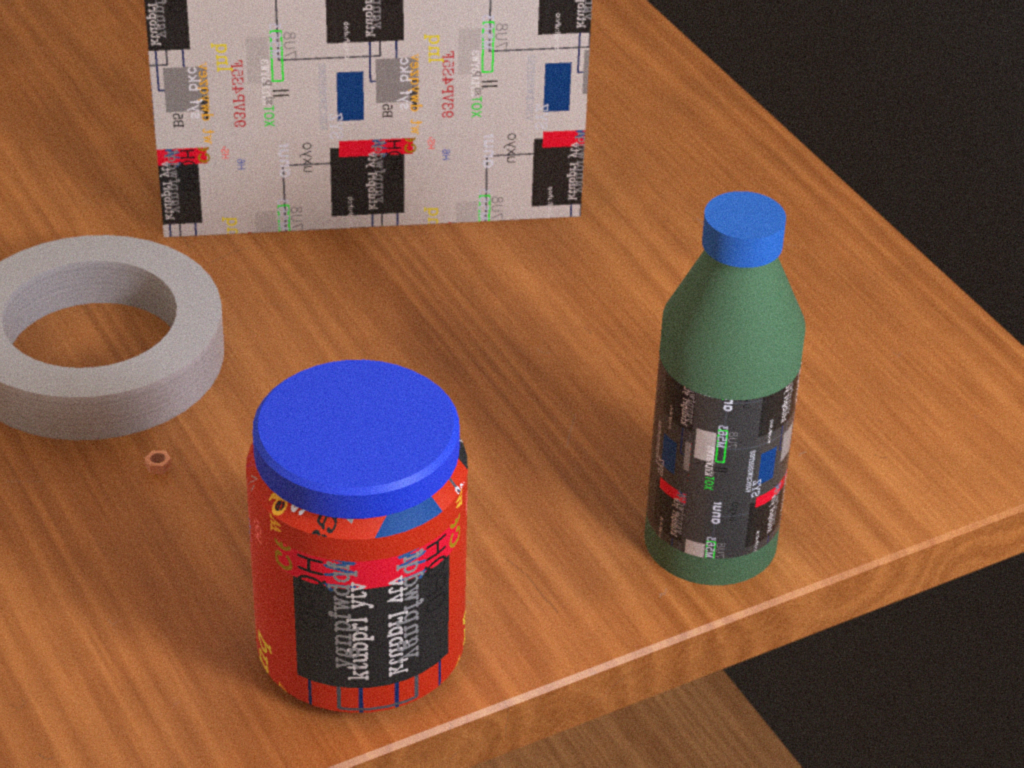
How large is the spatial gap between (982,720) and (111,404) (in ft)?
2.507

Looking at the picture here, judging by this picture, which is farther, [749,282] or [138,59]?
[138,59]

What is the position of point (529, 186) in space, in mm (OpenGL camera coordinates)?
(8, 94, -1146)

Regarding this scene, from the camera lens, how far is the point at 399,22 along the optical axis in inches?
42.50

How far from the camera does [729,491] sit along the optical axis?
0.937 m

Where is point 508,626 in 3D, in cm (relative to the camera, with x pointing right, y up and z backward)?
(-0.1, -9.5, -94.9)

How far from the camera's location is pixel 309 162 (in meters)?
1.122

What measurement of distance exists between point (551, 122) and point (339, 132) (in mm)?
99

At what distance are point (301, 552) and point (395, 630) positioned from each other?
5.0cm

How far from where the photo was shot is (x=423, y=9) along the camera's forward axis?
1077 mm

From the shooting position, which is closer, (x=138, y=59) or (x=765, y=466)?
(x=765, y=466)

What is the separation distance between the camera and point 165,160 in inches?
43.77

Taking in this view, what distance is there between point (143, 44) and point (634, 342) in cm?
34.8

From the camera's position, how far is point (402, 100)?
1.106m

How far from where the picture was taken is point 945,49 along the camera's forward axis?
1396mm

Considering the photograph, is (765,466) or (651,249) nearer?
(765,466)

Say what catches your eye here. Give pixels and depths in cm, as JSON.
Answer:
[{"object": "bottle", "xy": [725, 399], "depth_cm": 90.7}]

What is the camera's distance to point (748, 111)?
48.66 inches
